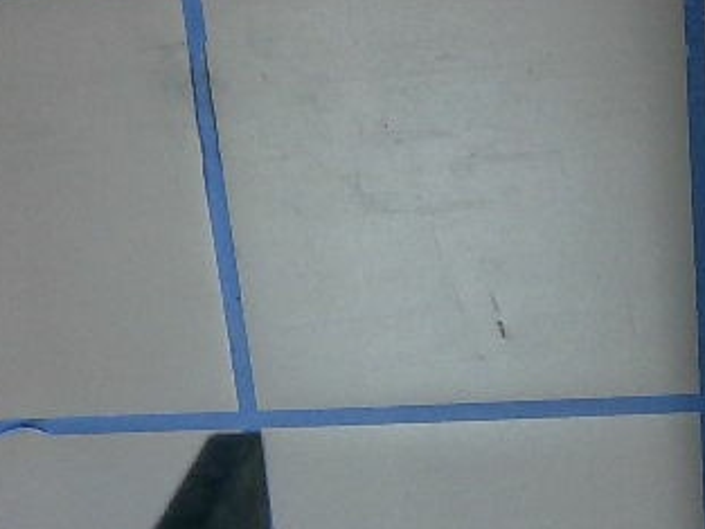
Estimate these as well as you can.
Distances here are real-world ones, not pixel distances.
Prompt: how far apart point [591, 370] and point [640, 296]
No need to be exact.
Response: Point [591, 370] and point [640, 296] are 5 cm apart.

Prompt: Tell me the distance from the viewpoint to point [640, 296]. No need to be exact.
Response: Point [640, 296] sits 51 cm from the camera.

Prompt: How far does the camera sit from point [172, 205]? No need to be exact.
Response: The z-distance from the camera to point [172, 205] is 55 cm.

Prompt: How far off is point [483, 208] from whoever took this picture? No need to be exact.
Response: The z-distance from the camera to point [483, 208] is 51 cm.

